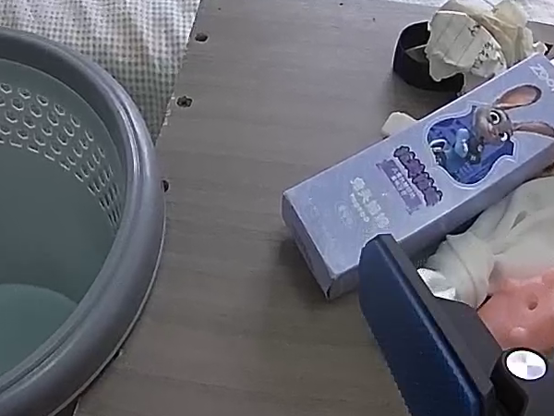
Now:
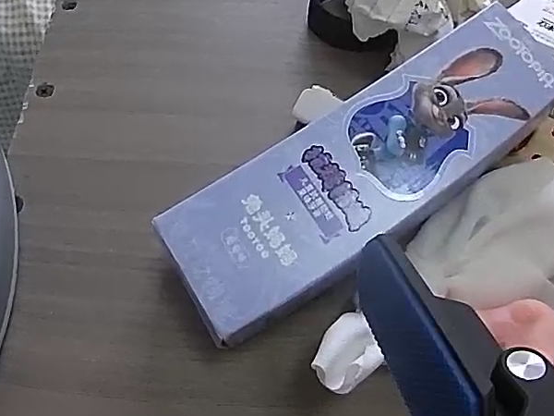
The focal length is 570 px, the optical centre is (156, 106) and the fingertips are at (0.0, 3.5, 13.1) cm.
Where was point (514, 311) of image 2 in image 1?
[545, 276]
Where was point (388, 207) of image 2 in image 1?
[454, 192]
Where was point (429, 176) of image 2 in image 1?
[484, 172]
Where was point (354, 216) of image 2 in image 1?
[430, 197]
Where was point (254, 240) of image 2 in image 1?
[358, 209]
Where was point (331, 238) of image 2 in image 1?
[413, 210]
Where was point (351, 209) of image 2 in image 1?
[428, 192]
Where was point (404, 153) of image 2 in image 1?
[467, 156]
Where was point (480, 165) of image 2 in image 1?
[521, 169]
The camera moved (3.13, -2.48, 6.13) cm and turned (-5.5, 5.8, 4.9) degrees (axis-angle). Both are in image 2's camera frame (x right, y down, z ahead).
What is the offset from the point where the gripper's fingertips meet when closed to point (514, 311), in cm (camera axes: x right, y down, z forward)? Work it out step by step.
Match in image 1: (545, 276)
Lens distortion: large, but it has little effect on this depth
Without the rotation = (545, 276) rotated by (5.5, -5.8, -4.9) degrees = (469, 181)
Disparity in y = 181 - 311 = -130 px
Pixels from centre = 181 - 106 = 75 px
Depth = (focal length * move down - pixels from centre * move ahead) / disparity = (570 * (-2.48) - 75 * 6.13) / (-130) = (-1413.6 - 459.75) / (-130) = -1873.35 / (-130) = 14.4 cm
Right of the camera ≈ 11.2 cm
Down from the camera ≈ 6.4 cm
Offset = (right, down, depth) - fingertips = (11.2, 6.4, 14.4) - (0.0, 3.5, 13.1) = (11.2, 2.9, 1.3) cm
Between the fingers? no
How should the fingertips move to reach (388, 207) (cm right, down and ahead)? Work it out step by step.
Match in image 1: (454, 192)
Lens distortion: large, but it has little effect on this depth
Without the rotation = (454, 192) rotated by (5.5, -5.8, -4.9) degrees = (386, 112)
Disparity in y = 112 - 207 = -95 px
Pixels from centre = 112 - 106 = 6 px
Depth = (focal length * move down - pixels from centre * move ahead) / disparity = (570 * (-2.48) - 6 * 6.13) / (-95) = (-1413.6 - 36.78) / (-95) = -1450.38 / (-95) = 15.3 cm
Right of the camera ≈ 6.7 cm
Down from the camera ≈ 2.9 cm
Offset = (right, down, depth) - fingertips = (6.7, 2.9, 15.3) - (0.0, 3.5, 13.1) = (6.7, -0.6, 2.2) cm
Between the fingers? no
